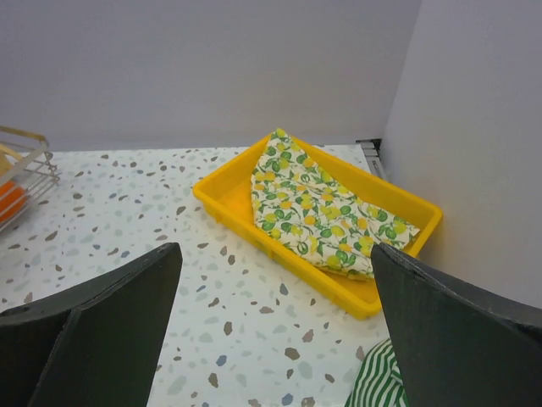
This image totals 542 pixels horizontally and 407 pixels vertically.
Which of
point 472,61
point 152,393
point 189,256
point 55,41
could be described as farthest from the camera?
point 55,41

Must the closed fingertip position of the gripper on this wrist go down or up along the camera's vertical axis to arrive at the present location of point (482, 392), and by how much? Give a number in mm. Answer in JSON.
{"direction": "down", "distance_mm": 21}

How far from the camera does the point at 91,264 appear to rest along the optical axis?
1.813ft

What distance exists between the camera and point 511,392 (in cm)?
6.3

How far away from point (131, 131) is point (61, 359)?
2.576 feet

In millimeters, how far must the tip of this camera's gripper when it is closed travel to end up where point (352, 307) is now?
368

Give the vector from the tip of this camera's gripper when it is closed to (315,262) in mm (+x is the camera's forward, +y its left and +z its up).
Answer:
(364, -59, -65)

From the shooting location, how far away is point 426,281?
0.314 feet

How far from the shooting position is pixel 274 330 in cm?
48.0

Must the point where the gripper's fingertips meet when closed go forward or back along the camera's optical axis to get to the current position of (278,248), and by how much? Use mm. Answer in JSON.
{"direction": "forward", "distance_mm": 356}

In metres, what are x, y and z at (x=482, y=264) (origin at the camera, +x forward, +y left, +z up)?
(0.453, -0.281, -0.076)

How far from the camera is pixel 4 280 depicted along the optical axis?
1.734 ft

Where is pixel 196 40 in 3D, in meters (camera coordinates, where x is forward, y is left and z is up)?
(0.631, 0.154, 0.321)

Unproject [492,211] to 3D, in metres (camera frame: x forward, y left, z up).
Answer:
(0.432, -0.281, -0.004)

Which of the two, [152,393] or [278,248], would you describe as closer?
[152,393]

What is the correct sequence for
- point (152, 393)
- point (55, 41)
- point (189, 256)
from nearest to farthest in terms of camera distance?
point (152, 393), point (189, 256), point (55, 41)

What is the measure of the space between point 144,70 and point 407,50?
533 mm

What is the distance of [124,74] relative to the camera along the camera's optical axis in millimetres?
669

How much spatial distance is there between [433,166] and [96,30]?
658 millimetres

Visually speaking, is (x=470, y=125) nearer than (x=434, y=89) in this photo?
Yes

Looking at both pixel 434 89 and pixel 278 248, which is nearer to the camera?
pixel 278 248

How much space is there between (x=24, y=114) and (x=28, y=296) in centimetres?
43.6

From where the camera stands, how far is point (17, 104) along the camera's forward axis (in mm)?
705

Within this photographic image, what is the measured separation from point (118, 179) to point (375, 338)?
580 millimetres

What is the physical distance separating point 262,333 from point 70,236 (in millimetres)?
390

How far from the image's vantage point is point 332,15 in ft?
2.011

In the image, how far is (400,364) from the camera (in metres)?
0.115
